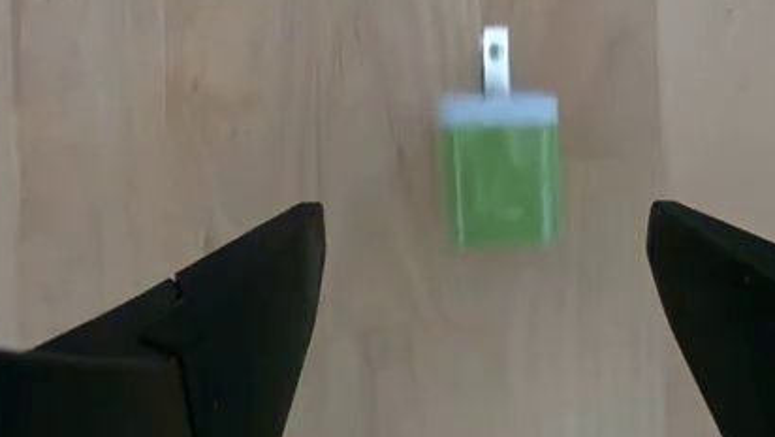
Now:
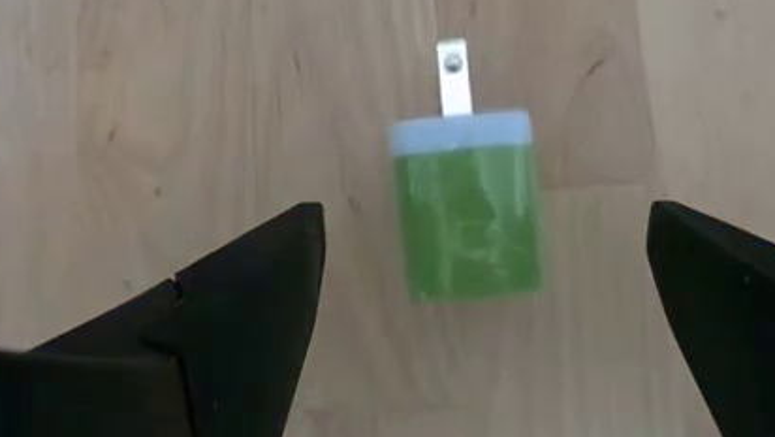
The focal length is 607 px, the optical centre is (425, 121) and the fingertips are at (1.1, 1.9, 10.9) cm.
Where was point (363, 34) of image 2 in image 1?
[416, 11]
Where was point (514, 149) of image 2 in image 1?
[542, 130]
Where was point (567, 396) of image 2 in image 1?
[568, 335]
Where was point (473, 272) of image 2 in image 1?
[498, 226]
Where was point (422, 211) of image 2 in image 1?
[460, 175]
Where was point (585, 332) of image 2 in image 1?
[587, 279]
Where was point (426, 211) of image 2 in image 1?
[463, 175]
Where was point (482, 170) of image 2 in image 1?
[513, 145]
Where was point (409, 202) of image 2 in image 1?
[450, 165]
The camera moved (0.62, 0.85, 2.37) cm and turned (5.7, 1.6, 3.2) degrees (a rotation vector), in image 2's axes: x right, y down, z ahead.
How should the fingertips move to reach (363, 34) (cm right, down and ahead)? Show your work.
In image 1: (416, 11)
Lens distortion: small
Without the rotation = (416, 11) rotated by (-5.7, -1.6, -3.2) degrees = (395, 73)
Parallax in y = 73 − 34 = 39 px
Pixels from centre = 73 − 121 = -48 px
Depth = (focal length × move down − pixels from centre × move ahead) ÷ parallax = (607 × 0.85 − (-48) × 2.37) ÷ 39 = (515.95 − (-113.76)) ÷ 39 = 629.71 ÷ 39 = 16.1 cm
Right of the camera = (x − centre x) × depth ÷ focal length = (363 − 425) × 16.1 ÷ 607 = -1.6 cm
Down from the camera = (y − centre y) × depth ÷ focal length = (34 − 121) × 16.1 ÷ 607 = -2.3 cm
From the fingertips = (right, down, depth) − fingertips = (-1.6, -2.3, 16.1) − (1.1, 1.9, 10.9) = (-2.7, -4.2, 5.2) cm
Is that point where the fingertips would close? no
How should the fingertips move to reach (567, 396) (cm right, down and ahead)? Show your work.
In image 1: (568, 335)
Lens distortion: small
Without the rotation = (568, 335) rotated by (-5.7, -1.6, -3.2) degrees = (569, 396)
Parallax in x = 569 − 567 = 2 px, too small to triangulate
Depth ≈ 13.5 cm
Right of the camera = (x − centre x) × depth ÷ focal length = (567 − 425) × 13.5 ÷ 607 = 3.2 cm
Down from the camera = (y − centre y) × depth ÷ focal length = (396 − 121) × 13.5 ÷ 607 = 6.1 cm
From the fingertips = (right, down, depth) − fingertips = (3.2, 6.1, 13.5) − (1.1, 1.9, 10.9) = (2.1, 4.2, 2.6) cm
Is that point where the fingertips would close? no
